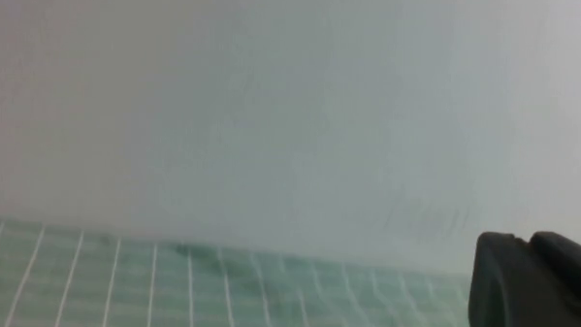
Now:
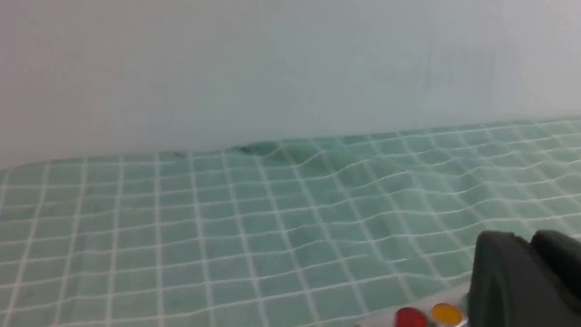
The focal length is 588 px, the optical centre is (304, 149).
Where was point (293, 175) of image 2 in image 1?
[222, 292]
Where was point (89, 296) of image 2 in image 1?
out of view
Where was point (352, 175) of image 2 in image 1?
[283, 308]
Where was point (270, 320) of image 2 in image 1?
out of view
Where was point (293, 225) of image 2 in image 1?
out of view
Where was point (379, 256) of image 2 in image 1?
out of view
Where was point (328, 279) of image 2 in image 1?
out of view
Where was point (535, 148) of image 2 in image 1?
hidden
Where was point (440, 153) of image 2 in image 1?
[378, 302]
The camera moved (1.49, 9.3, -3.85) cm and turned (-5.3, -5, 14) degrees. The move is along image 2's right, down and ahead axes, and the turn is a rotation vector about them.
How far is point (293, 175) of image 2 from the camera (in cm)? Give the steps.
In image 1: (222, 292)
Lens distortion: small
Without the rotation = (222, 292) rotated by (5.3, 5, -14) degrees = (304, 244)
Disparity in y = 244 - 175 = 69 px
Pixels from centre = 244 - 149 = 95 px
Depth = (focal length × move down - pixels from centre × move ahead) / disparity = (588 × 9.3 - 95 × (-3.85)) / 69 = (5468.4 - (-365.75)) / 69 = 5834.15 / 69 = 84.6 cm
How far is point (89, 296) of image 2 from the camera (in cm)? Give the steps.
In image 1: out of view, so can't triangulate
Depth ≈ 62.9 cm
